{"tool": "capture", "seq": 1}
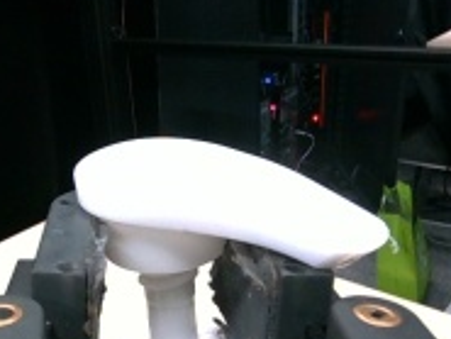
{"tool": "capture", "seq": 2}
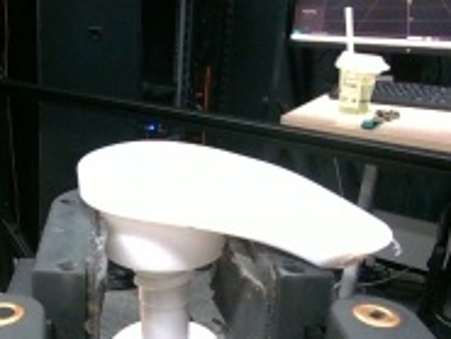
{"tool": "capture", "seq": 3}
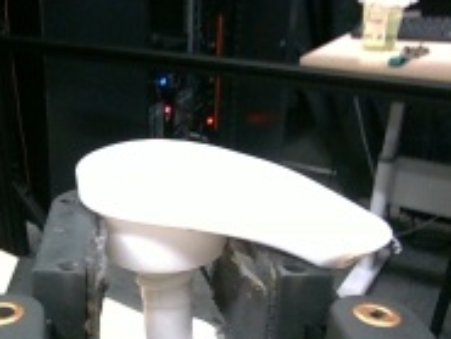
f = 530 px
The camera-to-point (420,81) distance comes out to 0.98 m.
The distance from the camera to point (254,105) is 1.87 m.
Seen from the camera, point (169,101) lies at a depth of 1.99 m.
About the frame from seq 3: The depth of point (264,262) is 0.09 m.
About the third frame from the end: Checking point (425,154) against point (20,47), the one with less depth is point (20,47).
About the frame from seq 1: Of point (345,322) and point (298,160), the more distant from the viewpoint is point (298,160).
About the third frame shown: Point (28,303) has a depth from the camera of 0.07 m.
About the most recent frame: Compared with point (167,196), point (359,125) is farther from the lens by 1.88 m.
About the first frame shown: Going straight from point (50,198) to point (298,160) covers 1.02 m.
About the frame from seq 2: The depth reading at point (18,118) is 1.57 m.
